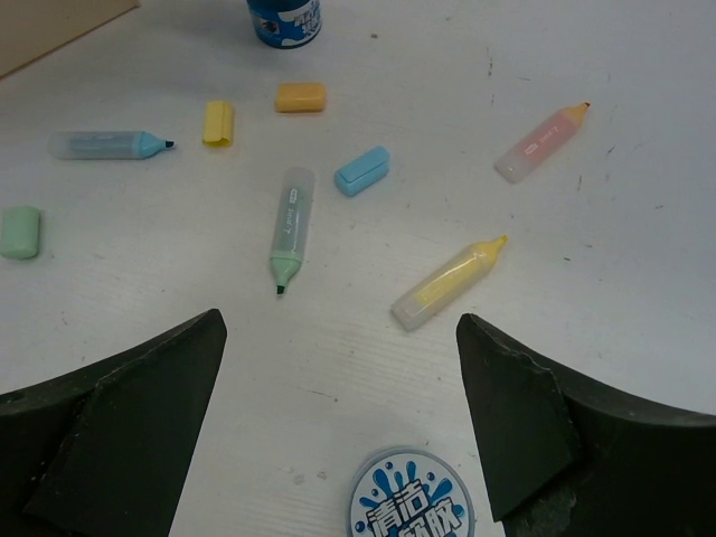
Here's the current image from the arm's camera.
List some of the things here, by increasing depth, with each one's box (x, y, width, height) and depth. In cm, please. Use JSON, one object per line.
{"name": "round blue white lid", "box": [347, 447, 127, 90], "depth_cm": 21.7}
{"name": "yellow marker", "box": [392, 236, 116, 95], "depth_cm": 31.6}
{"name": "green marker", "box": [270, 168, 45, 127], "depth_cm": 32.4}
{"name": "blue container", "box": [335, 145, 54, 52], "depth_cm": 34.3}
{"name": "pink marker", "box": [494, 102, 96, 81], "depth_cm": 35.7}
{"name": "blue marker", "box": [49, 131, 126, 29], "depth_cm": 35.8}
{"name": "yellow marker cap", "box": [202, 101, 33, 47], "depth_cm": 35.9}
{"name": "yellow marker", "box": [275, 83, 52, 30], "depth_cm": 36.6}

